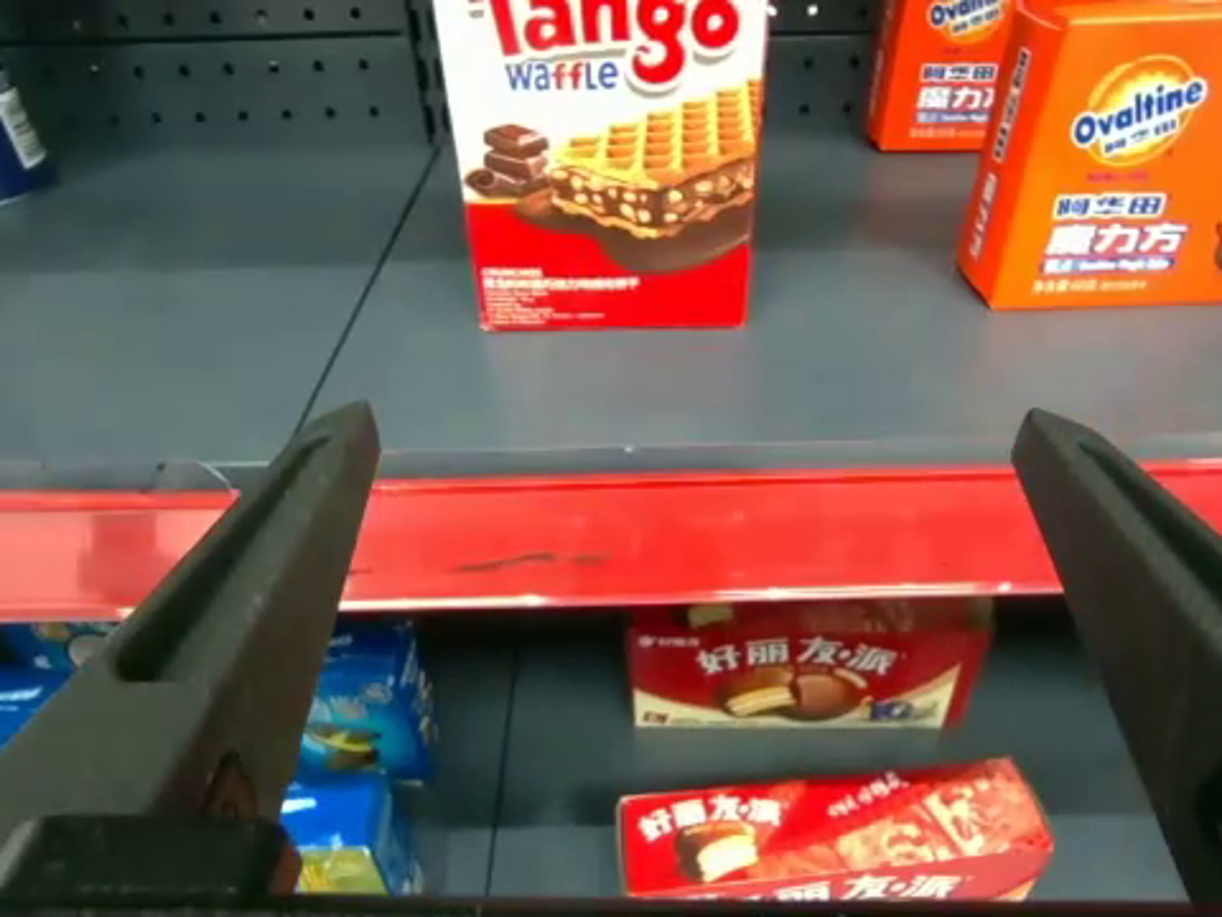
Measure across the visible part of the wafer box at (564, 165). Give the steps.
Physical size ≈ 9.6 cm
Opposite edges: (459, 165), (757, 165)
Size in the image = 757 − 459 = 298 px
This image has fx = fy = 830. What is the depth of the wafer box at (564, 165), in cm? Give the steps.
Depth = focal length × physical size / size in the image = 830 × 9.6 / 298 = 26.7 cm
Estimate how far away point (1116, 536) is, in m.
0.098
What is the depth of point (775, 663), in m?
0.597
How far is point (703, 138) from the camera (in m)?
0.261
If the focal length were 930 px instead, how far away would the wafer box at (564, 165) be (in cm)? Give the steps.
Depth = focal length × physical size / size in the image = 930 × 9.6 / 298 = 30.0 cm
